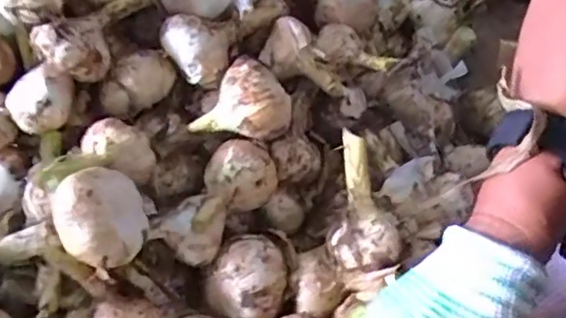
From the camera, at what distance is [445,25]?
1.822 feet

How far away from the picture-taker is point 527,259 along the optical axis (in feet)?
0.904

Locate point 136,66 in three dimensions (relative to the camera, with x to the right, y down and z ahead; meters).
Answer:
(-0.103, -0.065, 0.405)

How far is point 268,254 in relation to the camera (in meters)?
0.391

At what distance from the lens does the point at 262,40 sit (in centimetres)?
45.4

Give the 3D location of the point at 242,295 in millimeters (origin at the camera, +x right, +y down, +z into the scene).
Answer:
(-27, 90, 385)

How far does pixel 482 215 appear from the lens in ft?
0.983

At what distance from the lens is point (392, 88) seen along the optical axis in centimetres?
49.6

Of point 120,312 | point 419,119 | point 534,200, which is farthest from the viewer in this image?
point 419,119

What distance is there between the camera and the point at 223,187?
0.387m

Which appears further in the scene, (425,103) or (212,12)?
(425,103)

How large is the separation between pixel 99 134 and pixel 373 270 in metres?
0.203

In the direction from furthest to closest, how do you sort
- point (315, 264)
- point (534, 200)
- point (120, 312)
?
point (315, 264) > point (120, 312) > point (534, 200)

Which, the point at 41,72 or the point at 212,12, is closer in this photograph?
the point at 41,72

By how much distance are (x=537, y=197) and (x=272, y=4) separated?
0.862ft

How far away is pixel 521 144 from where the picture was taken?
29.1cm

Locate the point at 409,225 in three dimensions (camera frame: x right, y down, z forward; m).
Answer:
(0.087, 0.046, 0.405)

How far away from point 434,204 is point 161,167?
0.195 metres

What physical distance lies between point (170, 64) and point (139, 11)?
0.150 feet

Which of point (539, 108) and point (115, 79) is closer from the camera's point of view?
point (539, 108)

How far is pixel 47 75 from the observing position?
38.3 cm

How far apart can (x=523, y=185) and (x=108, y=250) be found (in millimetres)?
222

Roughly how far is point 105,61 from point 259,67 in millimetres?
107
